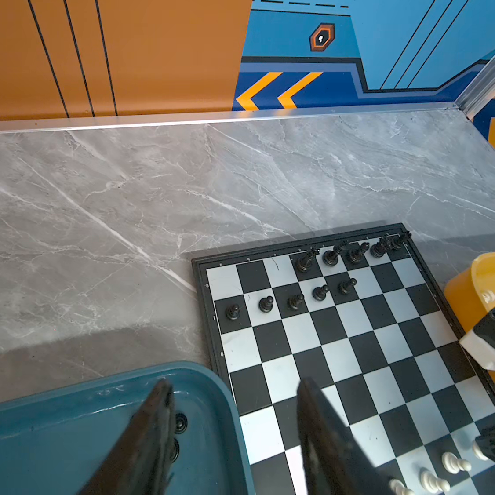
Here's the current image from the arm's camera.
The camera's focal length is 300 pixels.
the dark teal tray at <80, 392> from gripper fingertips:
19.8 cm
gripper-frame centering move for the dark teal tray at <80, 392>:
left: 12.1 cm and down: 12.6 cm
